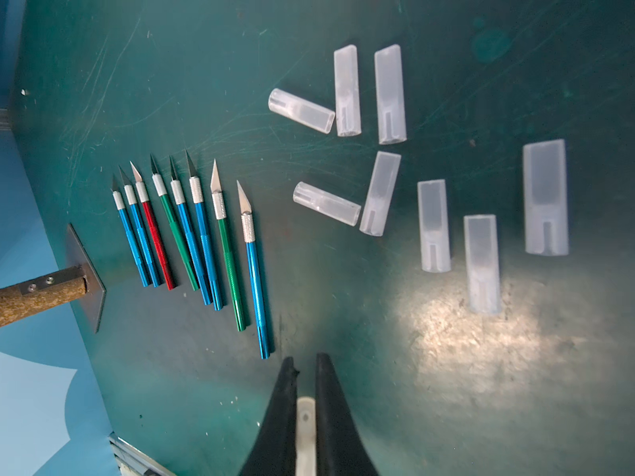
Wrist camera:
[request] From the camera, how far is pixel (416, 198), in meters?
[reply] 0.138 m, roughly.
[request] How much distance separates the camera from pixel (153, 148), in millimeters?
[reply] 245 mm or so.
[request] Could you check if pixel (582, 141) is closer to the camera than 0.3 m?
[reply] yes
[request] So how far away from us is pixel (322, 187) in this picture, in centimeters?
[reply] 16.3 cm, roughly.
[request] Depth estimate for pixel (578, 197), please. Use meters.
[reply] It's roughly 0.109 m from the lens.
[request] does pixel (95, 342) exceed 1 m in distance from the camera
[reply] no
